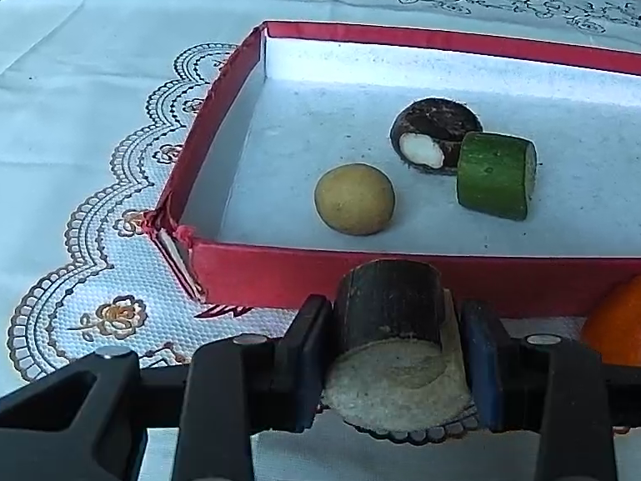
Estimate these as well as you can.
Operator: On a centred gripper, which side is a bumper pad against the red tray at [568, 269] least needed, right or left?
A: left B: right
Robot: A
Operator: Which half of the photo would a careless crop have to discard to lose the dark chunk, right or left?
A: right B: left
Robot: A
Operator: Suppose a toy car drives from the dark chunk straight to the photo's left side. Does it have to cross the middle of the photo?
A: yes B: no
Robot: A
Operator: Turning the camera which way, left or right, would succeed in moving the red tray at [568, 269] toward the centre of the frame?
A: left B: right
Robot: B
